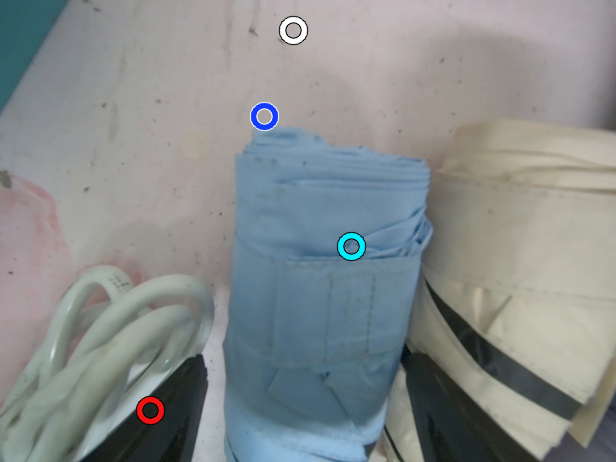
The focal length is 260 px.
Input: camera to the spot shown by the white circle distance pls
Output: Around 9.2 cm.
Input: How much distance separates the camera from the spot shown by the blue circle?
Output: Around 9.7 cm.
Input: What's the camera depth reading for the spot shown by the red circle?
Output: Around 7.0 cm.
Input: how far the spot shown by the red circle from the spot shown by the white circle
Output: Around 12.1 cm.
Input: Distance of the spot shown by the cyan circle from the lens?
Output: Around 6.7 cm.
